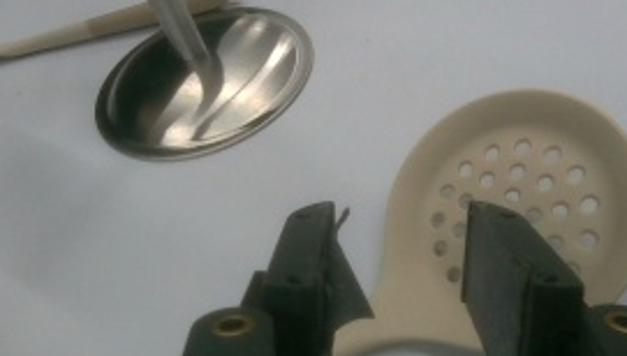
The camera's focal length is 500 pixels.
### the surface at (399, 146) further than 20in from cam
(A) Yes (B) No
B

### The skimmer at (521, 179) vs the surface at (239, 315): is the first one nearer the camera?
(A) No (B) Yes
A

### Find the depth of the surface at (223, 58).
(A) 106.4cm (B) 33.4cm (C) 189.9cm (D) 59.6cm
B

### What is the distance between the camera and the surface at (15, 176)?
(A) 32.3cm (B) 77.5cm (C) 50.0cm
A

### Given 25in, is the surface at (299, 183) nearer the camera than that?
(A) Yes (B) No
A

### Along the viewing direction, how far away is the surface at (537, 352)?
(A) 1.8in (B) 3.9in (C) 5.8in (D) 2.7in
D

